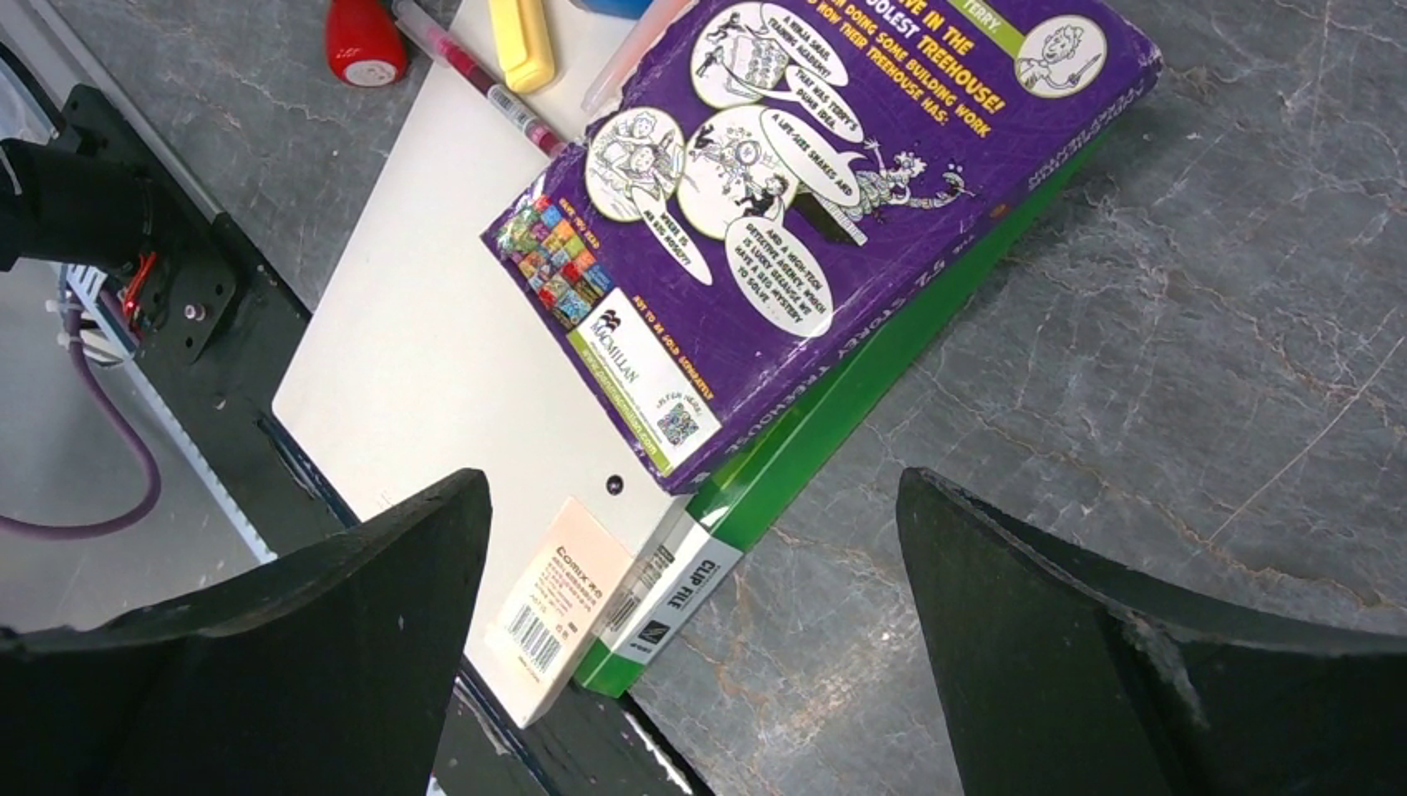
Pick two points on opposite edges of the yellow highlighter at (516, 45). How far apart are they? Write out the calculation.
Actual size: about 2.3 cm
Opposite edges: (496, 49), (548, 39)
Size in pixels = sqrt((548 - 496)^2 + (49 - 39)^2) = 53 px
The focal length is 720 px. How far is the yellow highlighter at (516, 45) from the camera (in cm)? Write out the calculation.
Distance from the camera = focal length * actual size / size in pixels = 720 * 2.3 / 53 = 31.2 cm
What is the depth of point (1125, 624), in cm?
7.1
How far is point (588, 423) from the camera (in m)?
0.296
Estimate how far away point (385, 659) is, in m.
0.099
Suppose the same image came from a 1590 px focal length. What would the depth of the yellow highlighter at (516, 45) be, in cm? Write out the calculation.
Distance from the camera = focal length * actual size / size in pixels = 1590 * 2.3 / 53 = 69.0 cm
